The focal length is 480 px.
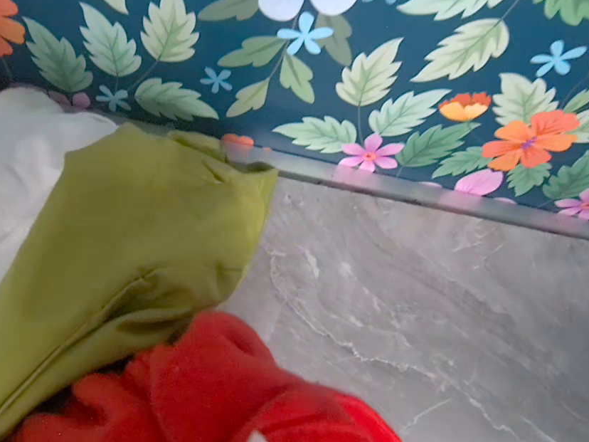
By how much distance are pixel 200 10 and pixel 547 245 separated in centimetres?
40.6

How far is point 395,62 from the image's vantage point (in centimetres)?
39.2

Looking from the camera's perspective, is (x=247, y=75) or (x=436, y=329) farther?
(x=436, y=329)

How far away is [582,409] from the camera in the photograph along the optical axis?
0.467m

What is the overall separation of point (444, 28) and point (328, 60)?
0.086 metres

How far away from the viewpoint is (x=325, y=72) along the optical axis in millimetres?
398

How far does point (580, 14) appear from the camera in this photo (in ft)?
1.160

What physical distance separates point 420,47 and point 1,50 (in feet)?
1.138

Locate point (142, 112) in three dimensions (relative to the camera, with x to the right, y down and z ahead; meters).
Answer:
(-0.150, -0.099, 0.441)

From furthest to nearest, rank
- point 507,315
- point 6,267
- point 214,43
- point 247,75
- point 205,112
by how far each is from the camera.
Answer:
1. point 507,315
2. point 205,112
3. point 247,75
4. point 214,43
5. point 6,267

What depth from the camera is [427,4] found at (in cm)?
34.5

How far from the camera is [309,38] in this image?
369 mm

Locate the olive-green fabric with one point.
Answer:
(126, 234)

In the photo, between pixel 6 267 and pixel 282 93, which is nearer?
pixel 6 267

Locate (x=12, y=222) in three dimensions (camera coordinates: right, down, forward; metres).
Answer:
(-0.163, 0.001, 0.251)

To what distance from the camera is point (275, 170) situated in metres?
0.409

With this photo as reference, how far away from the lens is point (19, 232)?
0.249 metres

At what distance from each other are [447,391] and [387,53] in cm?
26.7
